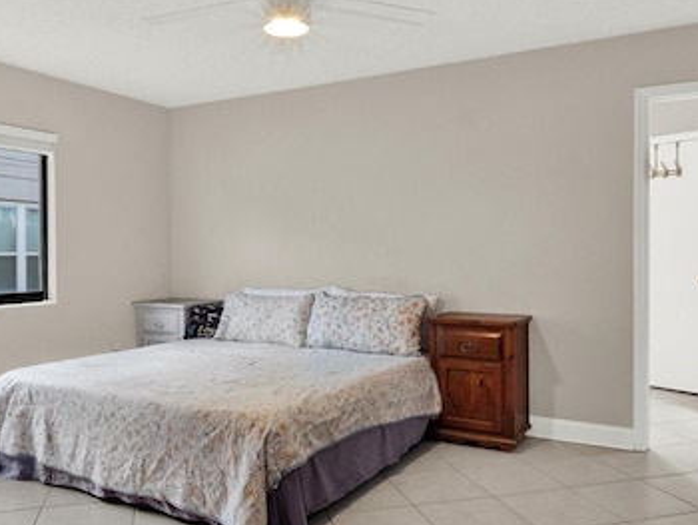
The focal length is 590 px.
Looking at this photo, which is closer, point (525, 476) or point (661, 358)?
point (525, 476)

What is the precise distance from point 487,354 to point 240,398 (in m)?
1.65

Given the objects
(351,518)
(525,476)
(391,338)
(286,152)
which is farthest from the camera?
(286,152)

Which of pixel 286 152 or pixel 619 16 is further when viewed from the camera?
pixel 286 152

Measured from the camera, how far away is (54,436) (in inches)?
116

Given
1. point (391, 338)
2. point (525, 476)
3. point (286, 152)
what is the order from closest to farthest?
point (525, 476)
point (391, 338)
point (286, 152)

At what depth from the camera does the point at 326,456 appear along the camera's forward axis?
9.06 ft

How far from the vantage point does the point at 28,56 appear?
384 cm

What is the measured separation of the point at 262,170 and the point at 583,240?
2.57 m

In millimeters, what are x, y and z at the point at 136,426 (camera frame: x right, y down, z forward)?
(-986, 756, 2689)

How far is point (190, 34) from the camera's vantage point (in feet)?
11.5

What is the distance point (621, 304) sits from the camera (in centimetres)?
368

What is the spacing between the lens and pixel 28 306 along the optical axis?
4.15 meters

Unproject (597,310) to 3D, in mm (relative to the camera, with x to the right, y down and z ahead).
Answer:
(1544, 298, 3752)

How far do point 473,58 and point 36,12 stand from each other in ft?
8.93

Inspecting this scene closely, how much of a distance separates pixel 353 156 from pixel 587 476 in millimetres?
2661

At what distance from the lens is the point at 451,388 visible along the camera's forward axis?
3.78m

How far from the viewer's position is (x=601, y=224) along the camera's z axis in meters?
3.74

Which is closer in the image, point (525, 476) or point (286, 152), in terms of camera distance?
point (525, 476)

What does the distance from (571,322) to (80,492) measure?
303cm

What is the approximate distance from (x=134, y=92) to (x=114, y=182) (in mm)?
762

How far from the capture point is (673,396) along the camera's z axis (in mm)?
5090

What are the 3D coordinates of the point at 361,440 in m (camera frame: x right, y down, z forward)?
(0.06, 0.91, 3.04)
